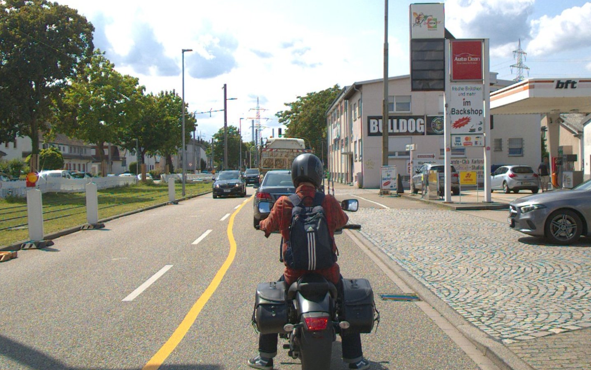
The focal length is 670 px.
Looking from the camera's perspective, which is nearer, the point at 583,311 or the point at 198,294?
the point at 583,311

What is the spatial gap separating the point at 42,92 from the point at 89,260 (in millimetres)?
32626

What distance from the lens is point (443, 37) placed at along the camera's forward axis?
83.1ft

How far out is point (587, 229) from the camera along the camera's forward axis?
12.7 meters

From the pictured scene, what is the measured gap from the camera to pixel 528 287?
8436 millimetres

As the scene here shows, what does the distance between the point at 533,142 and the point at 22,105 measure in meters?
42.8

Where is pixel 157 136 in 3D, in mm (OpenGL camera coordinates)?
(-15207, 5114, -73808)

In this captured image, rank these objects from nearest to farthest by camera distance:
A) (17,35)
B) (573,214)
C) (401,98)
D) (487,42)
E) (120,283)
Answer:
(120,283) → (573,214) → (487,42) → (17,35) → (401,98)

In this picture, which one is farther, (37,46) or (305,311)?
(37,46)

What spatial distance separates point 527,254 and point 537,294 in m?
3.47

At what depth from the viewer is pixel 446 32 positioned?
2556cm

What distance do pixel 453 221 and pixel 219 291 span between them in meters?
10.8

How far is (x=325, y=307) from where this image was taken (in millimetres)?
4522

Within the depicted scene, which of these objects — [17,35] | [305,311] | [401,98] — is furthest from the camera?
[401,98]

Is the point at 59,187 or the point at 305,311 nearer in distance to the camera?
the point at 305,311

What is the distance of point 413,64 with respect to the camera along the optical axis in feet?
83.4

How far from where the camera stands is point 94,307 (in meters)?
7.61

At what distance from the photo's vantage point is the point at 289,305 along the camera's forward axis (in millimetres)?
4344

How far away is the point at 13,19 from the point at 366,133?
981 inches

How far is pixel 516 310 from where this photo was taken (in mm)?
7195

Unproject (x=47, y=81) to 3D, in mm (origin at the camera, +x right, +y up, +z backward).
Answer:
(-16130, 6427, -43442)

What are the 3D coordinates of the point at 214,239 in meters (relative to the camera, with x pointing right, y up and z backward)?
(-1.76, -1.14, -14.63)

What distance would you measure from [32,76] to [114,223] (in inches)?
839
